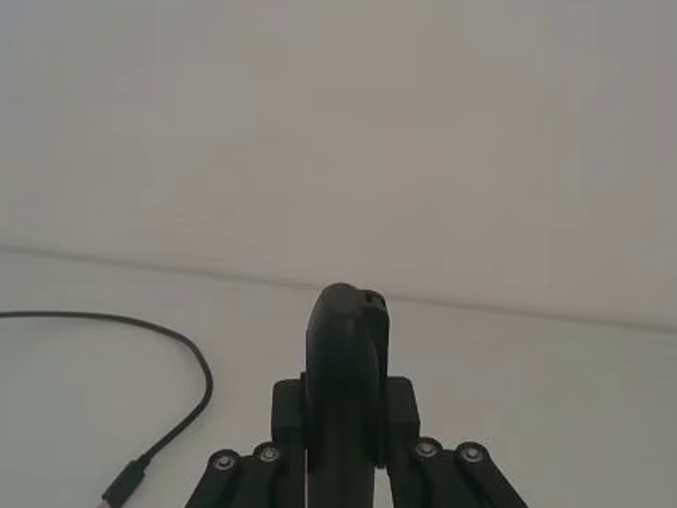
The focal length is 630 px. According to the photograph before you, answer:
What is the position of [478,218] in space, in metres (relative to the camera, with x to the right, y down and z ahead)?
(0.116, -0.029, 0.526)

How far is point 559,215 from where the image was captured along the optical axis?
511 millimetres

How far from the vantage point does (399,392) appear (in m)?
0.162

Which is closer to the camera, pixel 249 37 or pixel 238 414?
pixel 238 414

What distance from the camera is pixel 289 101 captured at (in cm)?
51.2

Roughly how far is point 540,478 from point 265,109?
13.68 inches

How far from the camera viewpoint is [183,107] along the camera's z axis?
0.532 meters

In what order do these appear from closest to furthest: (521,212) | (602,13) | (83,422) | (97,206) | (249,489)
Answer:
(249,489), (83,422), (602,13), (521,212), (97,206)

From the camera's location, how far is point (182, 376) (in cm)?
40.6

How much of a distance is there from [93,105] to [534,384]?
429 mm

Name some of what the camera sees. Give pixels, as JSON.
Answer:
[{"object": "cable plug", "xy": [121, 496]}]

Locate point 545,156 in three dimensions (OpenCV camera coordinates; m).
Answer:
(0.160, -0.075, 0.493)

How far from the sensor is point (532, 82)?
47.2 cm

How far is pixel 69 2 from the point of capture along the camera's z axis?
51.1 cm

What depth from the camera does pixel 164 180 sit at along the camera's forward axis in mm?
567

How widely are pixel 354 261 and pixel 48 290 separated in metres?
0.263

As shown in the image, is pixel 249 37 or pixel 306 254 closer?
pixel 249 37

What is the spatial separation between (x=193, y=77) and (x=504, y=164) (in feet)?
0.859
